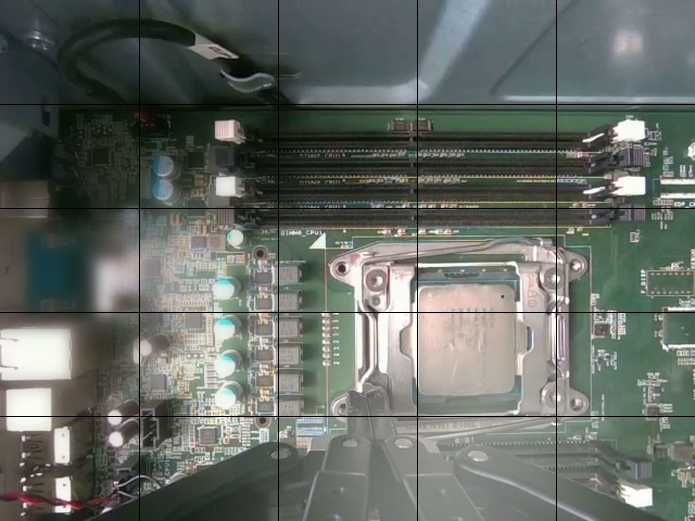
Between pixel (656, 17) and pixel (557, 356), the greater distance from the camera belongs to pixel (557, 356).
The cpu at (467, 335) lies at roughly 6.6 inches from the camera.
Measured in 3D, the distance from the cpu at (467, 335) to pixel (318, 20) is 4.7 inches.
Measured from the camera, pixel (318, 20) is 4.8 inches away.
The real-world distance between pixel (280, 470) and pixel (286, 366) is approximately 3.0 inches.
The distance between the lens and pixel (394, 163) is 6.8 inches.
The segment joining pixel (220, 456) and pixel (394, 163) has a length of 5.4 inches.
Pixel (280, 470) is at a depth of 3.8 inches.
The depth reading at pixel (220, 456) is 6.8 inches.
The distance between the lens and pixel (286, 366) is 6.7 inches.
